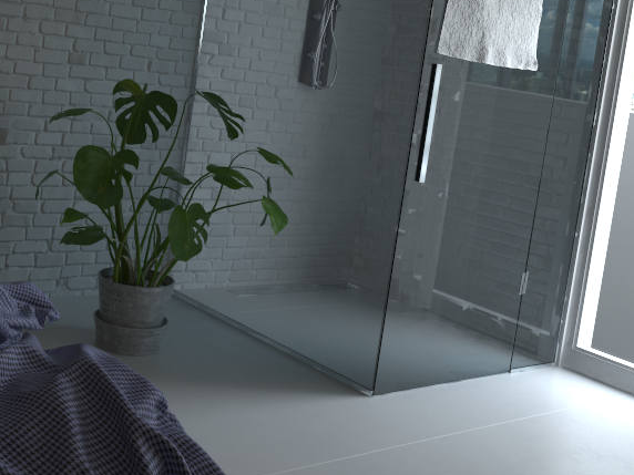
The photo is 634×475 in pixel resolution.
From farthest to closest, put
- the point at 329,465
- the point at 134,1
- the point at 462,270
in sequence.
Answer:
1. the point at 134,1
2. the point at 462,270
3. the point at 329,465

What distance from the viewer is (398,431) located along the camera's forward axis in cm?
353

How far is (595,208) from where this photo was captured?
14.7 ft

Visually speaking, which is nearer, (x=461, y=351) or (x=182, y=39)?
(x=461, y=351)

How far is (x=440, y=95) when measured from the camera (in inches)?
145

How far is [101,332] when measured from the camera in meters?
3.81

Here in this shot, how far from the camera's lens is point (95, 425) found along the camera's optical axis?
67.6 inches

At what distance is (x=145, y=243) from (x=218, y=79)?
2.83 ft

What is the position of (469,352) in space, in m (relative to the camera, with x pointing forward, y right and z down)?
(4.18, 0.61, 0.46)

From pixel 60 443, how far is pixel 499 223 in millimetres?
2778

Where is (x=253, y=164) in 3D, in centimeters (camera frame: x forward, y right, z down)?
(430, -28, -32)

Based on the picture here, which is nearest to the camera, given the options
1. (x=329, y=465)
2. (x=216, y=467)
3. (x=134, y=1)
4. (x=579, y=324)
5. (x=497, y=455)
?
(x=216, y=467)

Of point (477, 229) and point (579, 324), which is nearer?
point (477, 229)

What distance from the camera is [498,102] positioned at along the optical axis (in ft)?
12.9

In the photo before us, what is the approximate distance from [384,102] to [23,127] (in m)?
1.55

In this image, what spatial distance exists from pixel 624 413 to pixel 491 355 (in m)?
0.54

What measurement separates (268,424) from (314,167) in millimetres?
1114

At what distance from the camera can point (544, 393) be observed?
421cm

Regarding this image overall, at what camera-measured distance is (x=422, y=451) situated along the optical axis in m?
3.40

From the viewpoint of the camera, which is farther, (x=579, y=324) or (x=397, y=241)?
(x=579, y=324)

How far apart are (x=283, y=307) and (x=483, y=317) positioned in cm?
82

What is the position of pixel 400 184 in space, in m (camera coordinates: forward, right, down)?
(3.68, 0.31, -0.20)

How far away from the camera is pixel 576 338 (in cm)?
458
